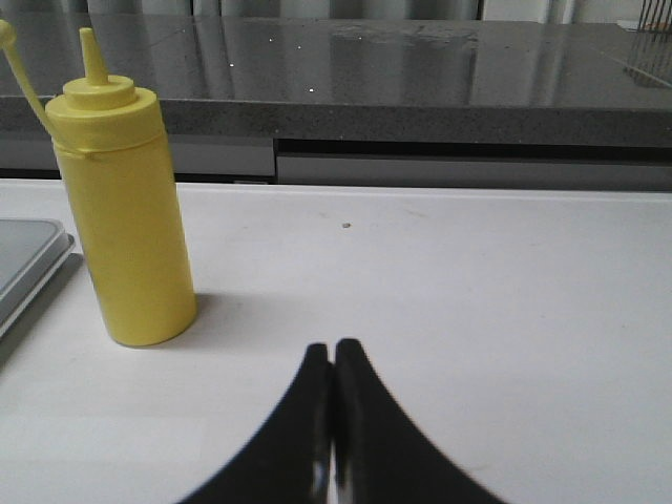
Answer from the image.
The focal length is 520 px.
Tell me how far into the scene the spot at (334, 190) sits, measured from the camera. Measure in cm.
57.7 centimetres
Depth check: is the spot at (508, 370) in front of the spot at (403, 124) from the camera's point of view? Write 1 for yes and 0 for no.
1
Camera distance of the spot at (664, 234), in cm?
49.5 centimetres
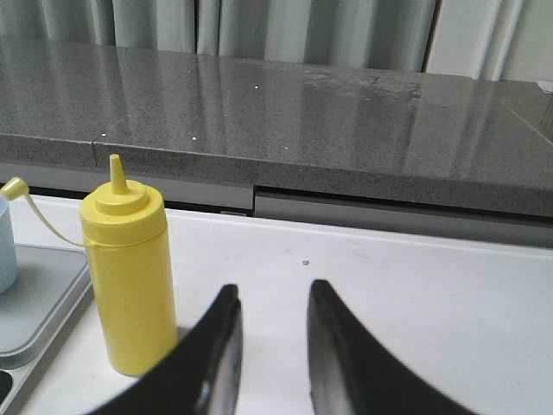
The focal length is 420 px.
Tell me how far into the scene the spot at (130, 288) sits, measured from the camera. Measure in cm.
33.3 centimetres
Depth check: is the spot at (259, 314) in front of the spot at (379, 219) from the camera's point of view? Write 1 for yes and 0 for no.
1
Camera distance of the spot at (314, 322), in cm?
9.8 centimetres
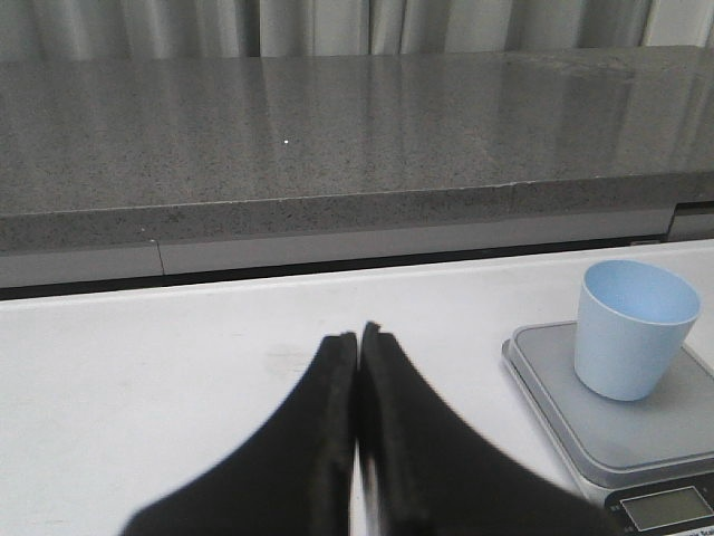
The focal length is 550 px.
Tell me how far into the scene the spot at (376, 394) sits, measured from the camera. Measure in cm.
9.4 centimetres
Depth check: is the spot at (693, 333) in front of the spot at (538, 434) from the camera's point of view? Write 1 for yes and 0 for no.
0
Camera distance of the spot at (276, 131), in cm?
71.1 centimetres
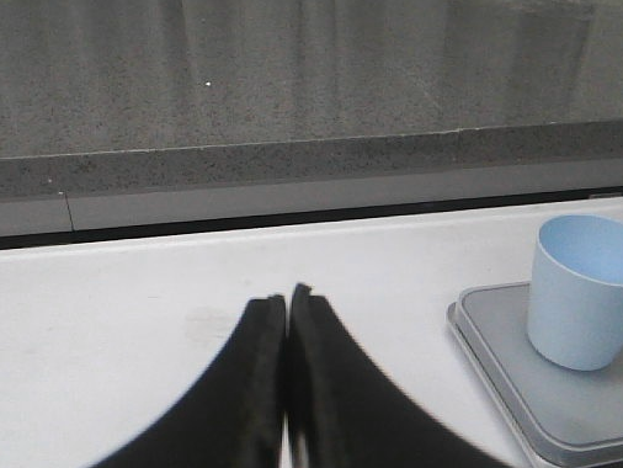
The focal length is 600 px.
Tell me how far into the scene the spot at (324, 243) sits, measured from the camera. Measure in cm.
58.6 centimetres
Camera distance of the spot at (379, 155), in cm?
57.8 centimetres
